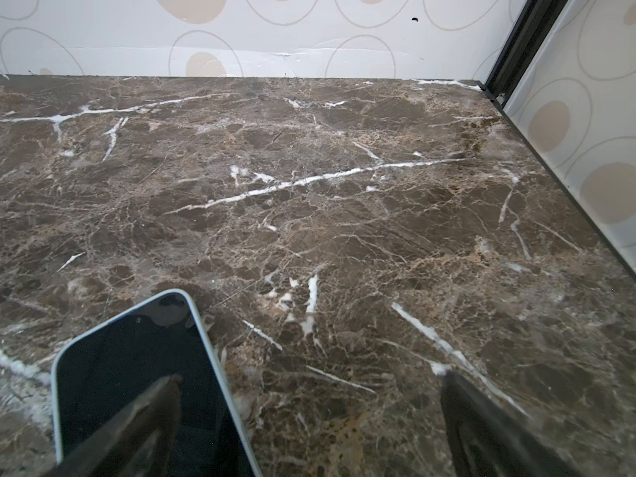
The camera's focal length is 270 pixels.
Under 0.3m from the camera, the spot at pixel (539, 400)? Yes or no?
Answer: yes
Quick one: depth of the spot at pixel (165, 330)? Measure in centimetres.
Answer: The depth is 15.1cm.
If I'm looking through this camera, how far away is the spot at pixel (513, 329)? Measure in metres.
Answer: Depth: 0.172m.
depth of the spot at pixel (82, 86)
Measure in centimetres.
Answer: Maybe 31.7cm.
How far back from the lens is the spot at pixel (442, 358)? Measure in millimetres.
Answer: It's roughly 160mm from the lens.
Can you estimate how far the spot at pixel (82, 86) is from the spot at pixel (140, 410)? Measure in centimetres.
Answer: The distance is about 40.5cm.
